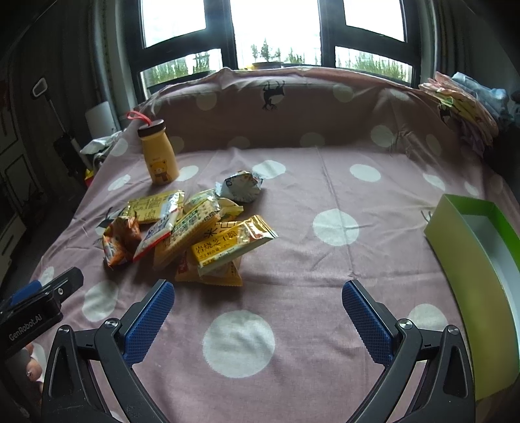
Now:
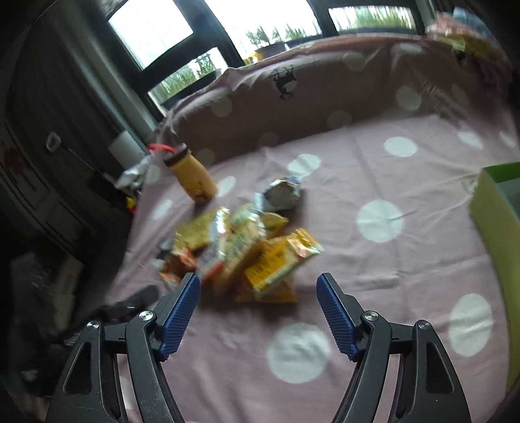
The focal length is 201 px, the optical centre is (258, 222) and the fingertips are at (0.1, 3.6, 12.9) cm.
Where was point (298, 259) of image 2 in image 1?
[251, 240]
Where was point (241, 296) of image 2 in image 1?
[182, 274]
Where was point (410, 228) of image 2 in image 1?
[365, 239]
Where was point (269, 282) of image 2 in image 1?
[217, 258]
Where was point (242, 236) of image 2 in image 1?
[196, 212]
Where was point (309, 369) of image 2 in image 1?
[250, 362]
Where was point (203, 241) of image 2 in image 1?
[153, 217]
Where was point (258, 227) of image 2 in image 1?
[214, 206]
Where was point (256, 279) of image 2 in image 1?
[204, 254]
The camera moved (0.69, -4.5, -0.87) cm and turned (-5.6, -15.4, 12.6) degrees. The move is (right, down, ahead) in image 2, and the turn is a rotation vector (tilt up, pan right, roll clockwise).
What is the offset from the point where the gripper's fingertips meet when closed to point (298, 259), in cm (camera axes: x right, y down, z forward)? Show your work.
In image 1: (251, 240)
Lens distortion: small
With the camera's turn undone = (251, 240) rotated by (5.6, 15.4, -12.6) degrees = (307, 216)
Shift in y = 216 - 259 = -43 px
Pixels from centre = 216 - 222 = -6 px
Depth = (focal length · move down - pixels from centre · move ahead) / shift = (201 · (-4.5) - (-6) · (-0.87)) / (-43) = (-904.5 - 5.22) / (-43) = -909.72 / (-43) = 21.2 cm
Right of the camera = (x - centre x) · depth / focal length = (298 - 258) · 21.2 / 201 = 4.2 cm
Down from the camera = (y - centre y) · depth / focal length = (259 - 222) · 21.2 / 201 = 3.9 cm
From the fingertips = (right, down, depth) - fingertips = (4.2, 3.9, 21.2) - (0.1, 3.6, 12.9) = (4.1, 0.3, 8.3) cm
Between the fingers? no
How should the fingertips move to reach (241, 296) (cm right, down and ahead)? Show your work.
In image 1: (182, 274)
Lens distortion: small
With the camera's turn undone = (182, 274) rotated by (5.6, 15.4, -12.6) degrees = (250, 260)
Shift in y = 260 - 296 = -36 px
Pixels from centre = 260 - 222 = 38 px
Depth = (focal length · move down - pixels from centre · move ahead) / shift = (201 · (-4.5) - 38 · (-0.87)) / (-36) = (-904.5 - (-33.06)) / (-36) = -871.44 / (-36) = 24.2 cm
Right of the camera ≈ -2.2 cm
Down from the camera ≈ 9.4 cm
From the fingertips = (right, down, depth) - fingertips = (-2.2, 9.4, 24.2) - (0.1, 3.6, 12.9) = (-2.3, 5.8, 11.3) cm
Between the fingers? no
